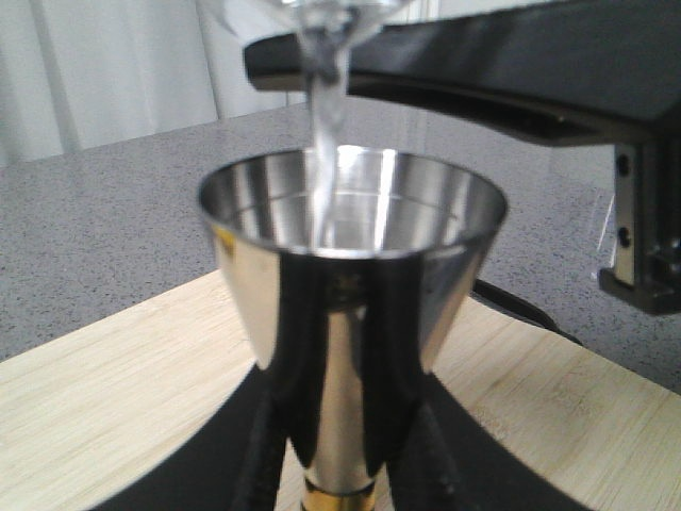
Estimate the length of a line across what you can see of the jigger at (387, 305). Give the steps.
Physical span: about 3.5 cm
Edges: (255, 352), (474, 276)
Span in the image = sqrt((474 - 255)^2 + (352 - 276)^2) = 232 px
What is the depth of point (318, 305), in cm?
6.6
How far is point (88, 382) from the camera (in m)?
0.25
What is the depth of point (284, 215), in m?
0.10
